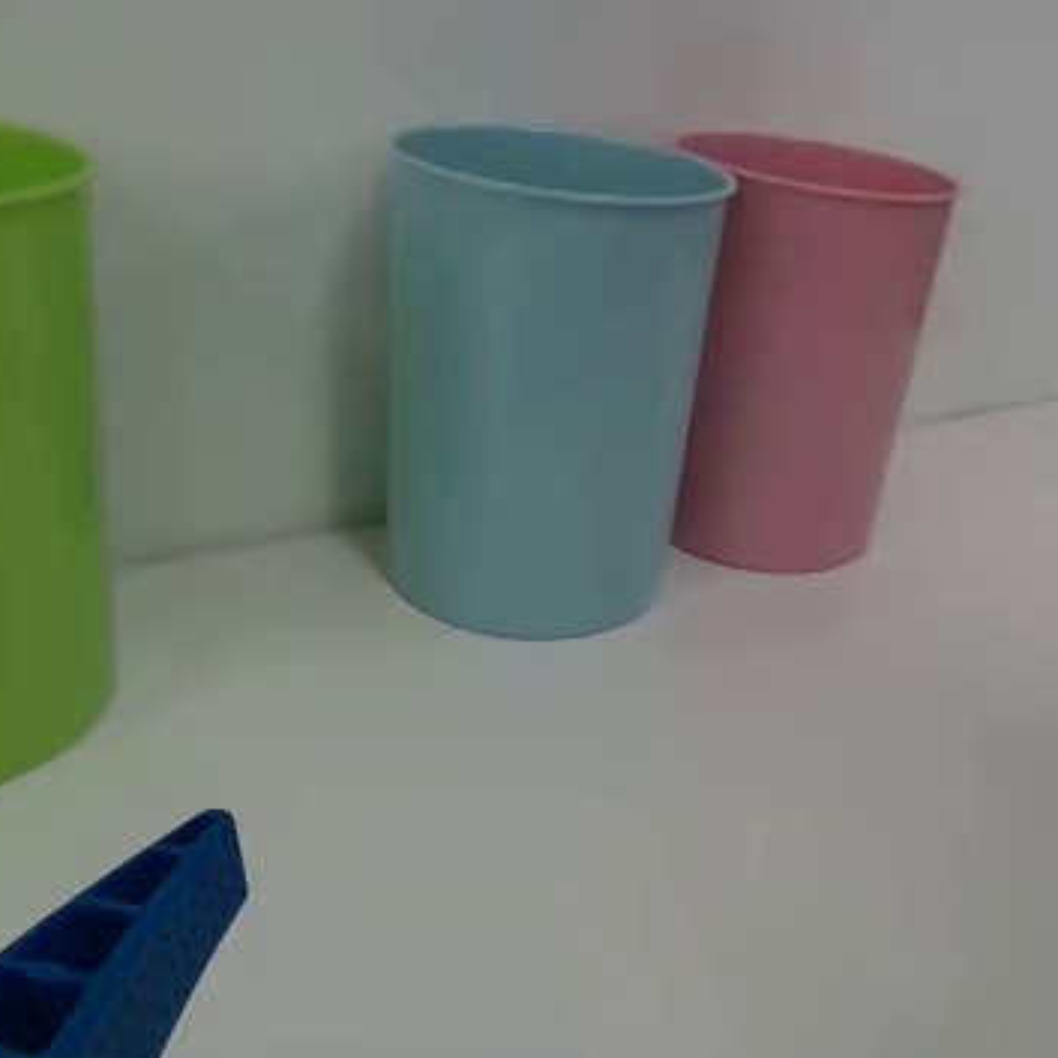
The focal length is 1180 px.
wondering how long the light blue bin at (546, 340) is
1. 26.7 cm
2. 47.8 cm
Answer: 1
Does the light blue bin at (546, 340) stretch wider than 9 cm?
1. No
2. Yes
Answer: 2
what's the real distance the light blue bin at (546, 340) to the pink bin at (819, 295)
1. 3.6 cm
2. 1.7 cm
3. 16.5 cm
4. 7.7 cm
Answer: 3
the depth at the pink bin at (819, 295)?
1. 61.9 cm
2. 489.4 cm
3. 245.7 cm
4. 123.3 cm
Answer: 1
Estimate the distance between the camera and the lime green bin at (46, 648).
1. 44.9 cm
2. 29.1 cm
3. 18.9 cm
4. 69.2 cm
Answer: 1
